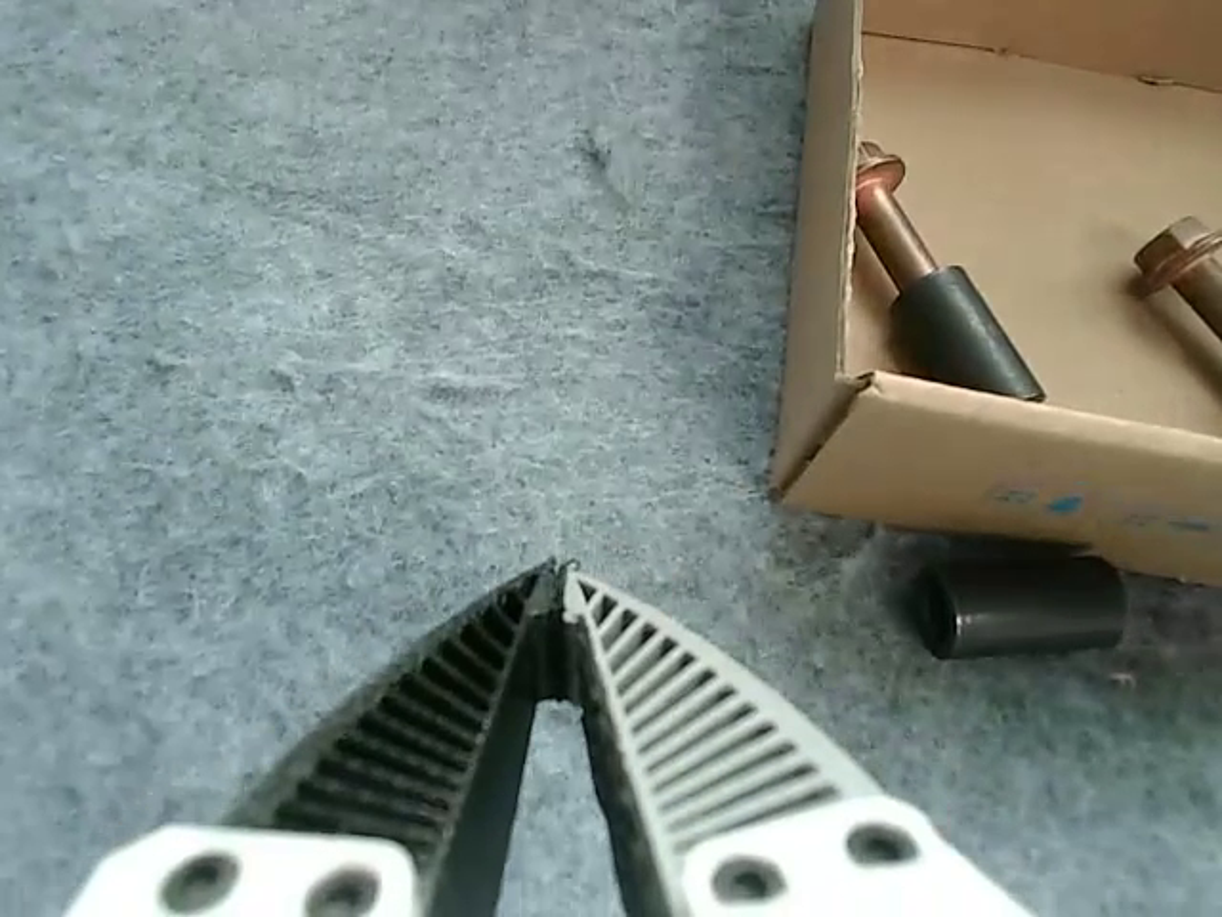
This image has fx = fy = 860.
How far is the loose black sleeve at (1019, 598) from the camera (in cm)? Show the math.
Physical size ~ 1.9 cm
Opposite edges: (1017, 558), (1022, 653)
Apparent size = sqrt((1022 - 1017)**2 + (653 - 558)**2) = 95 px
Depth = focal length * physical size / apparent size = 860 * 1.9 / 95 = 17.2 cm
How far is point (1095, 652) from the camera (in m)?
0.171
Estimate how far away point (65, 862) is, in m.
0.150
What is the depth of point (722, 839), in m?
0.076
